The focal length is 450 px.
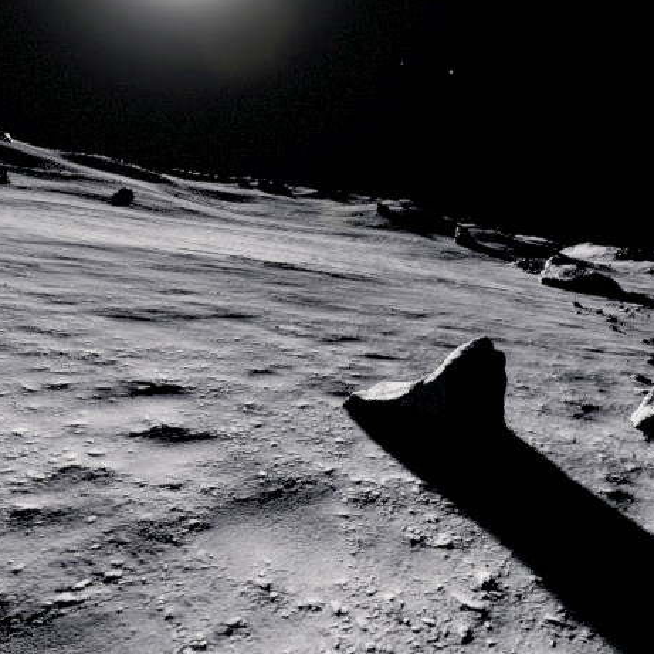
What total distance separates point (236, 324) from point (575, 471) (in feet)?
19.1

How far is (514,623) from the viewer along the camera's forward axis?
246cm

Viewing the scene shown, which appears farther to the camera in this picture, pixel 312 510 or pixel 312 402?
pixel 312 402

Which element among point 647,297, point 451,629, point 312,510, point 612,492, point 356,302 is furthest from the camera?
point 647,297

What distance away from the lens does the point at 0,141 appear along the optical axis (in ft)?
217

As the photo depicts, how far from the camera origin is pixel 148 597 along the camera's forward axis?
7.83 ft

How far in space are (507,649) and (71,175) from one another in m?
64.7

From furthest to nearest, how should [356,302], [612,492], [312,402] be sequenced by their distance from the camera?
[356,302], [312,402], [612,492]

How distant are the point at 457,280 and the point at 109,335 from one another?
20755 millimetres

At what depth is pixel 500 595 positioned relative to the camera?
265cm

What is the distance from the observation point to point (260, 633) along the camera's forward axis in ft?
7.40

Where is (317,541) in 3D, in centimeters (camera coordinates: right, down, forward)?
(-4, 131, 293)

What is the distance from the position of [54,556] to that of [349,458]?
2136 millimetres

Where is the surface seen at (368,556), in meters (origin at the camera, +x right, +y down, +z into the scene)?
(0.26, 1.38, 2.84)

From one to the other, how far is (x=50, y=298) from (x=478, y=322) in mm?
9765

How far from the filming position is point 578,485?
410 centimetres

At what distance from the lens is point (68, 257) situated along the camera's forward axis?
12548 mm

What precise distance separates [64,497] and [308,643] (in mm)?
1764

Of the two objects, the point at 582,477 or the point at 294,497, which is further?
the point at 582,477

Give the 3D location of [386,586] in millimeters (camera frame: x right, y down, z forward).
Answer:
(345, 1435, 2624)

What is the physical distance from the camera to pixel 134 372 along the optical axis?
5.31m

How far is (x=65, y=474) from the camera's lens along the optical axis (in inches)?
129
